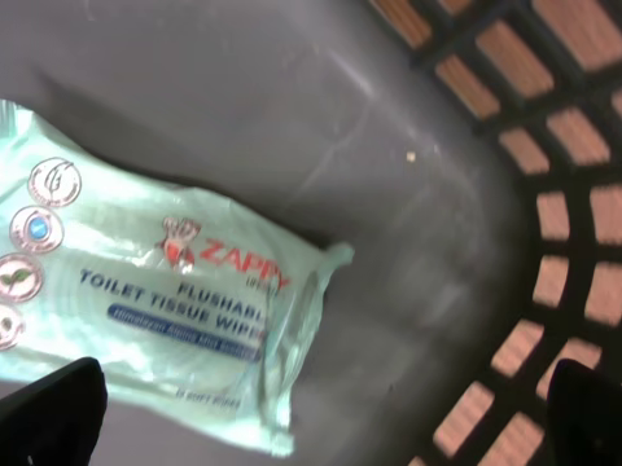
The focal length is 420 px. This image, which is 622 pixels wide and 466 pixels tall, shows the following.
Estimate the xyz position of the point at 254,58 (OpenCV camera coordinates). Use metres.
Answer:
(-0.020, -0.063, 0.153)

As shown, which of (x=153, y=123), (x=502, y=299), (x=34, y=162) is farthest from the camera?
(x=502, y=299)

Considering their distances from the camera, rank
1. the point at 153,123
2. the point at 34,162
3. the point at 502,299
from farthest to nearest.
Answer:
the point at 502,299
the point at 153,123
the point at 34,162

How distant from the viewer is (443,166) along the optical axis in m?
0.172

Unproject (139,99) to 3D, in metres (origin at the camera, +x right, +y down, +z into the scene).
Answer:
(-0.061, -0.047, 0.150)

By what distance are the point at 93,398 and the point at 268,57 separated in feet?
0.399

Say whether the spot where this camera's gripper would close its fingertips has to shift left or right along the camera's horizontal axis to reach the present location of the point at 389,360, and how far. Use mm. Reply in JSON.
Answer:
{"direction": "right", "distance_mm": 32}

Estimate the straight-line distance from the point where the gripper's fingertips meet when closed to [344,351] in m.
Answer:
0.080

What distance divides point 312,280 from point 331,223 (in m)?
0.026

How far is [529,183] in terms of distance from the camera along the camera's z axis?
15.9 centimetres

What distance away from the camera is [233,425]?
144 millimetres

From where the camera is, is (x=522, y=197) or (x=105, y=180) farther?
(x=522, y=197)

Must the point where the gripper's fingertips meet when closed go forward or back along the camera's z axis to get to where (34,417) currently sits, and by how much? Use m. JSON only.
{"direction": "back", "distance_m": 0.021}

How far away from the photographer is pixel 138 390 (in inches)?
5.28

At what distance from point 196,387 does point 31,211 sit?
0.073 meters

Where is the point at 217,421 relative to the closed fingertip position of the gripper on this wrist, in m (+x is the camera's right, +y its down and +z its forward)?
(-0.033, 0.029, 0.046)

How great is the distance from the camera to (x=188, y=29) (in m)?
0.150

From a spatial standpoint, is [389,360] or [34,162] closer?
[34,162]

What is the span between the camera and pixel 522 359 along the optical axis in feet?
0.518

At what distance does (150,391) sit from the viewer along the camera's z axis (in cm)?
13.4

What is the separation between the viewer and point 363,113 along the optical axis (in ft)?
0.534

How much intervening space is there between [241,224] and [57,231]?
0.055 metres

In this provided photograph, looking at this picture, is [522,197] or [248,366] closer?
[248,366]

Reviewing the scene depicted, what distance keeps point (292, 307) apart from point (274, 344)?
1.4 centimetres

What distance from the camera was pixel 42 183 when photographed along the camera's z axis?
12.7 cm

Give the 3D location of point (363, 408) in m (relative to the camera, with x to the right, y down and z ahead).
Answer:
(0.022, 0.073, 0.174)

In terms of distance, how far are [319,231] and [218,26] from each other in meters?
0.083
